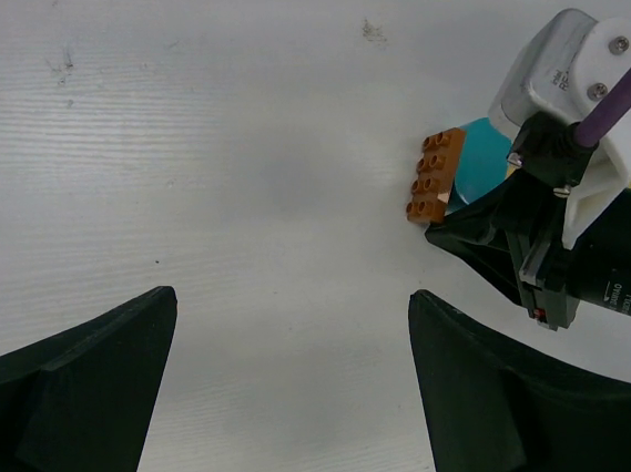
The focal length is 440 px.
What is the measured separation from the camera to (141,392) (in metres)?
0.118

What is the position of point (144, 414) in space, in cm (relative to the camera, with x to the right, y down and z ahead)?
(-4.8, 5.1, 12.0)

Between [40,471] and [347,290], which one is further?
[347,290]

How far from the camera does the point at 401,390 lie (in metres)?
0.308

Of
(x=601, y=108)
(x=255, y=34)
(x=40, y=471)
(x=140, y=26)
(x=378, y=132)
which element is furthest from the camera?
(x=378, y=132)

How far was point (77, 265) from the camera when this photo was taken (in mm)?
244

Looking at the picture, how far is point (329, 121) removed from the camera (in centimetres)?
29.0

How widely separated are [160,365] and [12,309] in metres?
0.157

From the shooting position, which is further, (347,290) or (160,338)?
(347,290)

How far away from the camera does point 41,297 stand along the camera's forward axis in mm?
238

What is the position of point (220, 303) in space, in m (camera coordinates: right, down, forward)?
(-0.060, 0.042, 0.269)

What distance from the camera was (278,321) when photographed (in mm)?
281

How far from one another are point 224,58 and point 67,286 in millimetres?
166

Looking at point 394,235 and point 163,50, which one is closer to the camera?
point 163,50

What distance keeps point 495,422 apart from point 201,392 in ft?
0.729

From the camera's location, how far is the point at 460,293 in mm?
322

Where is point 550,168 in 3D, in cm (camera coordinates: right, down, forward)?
(7.7, -2.2, 14.4)

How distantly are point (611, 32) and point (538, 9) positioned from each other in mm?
246

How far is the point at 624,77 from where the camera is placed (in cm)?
12.5

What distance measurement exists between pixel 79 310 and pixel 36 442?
0.194 m

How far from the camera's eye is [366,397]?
30.0 cm

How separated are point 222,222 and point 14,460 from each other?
8.16 inches

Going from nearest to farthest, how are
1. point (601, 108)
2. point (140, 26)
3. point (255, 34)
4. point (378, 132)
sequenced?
1. point (601, 108)
2. point (140, 26)
3. point (255, 34)
4. point (378, 132)
